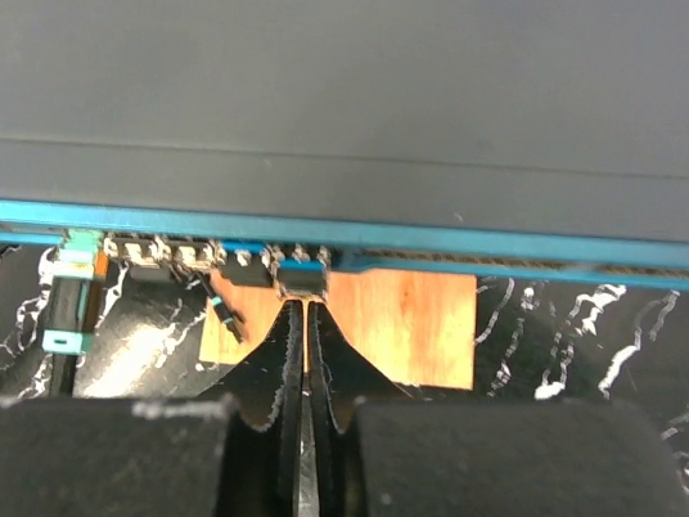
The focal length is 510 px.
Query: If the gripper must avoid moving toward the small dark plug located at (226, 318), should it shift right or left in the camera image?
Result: right
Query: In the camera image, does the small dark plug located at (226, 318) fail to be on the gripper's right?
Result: yes
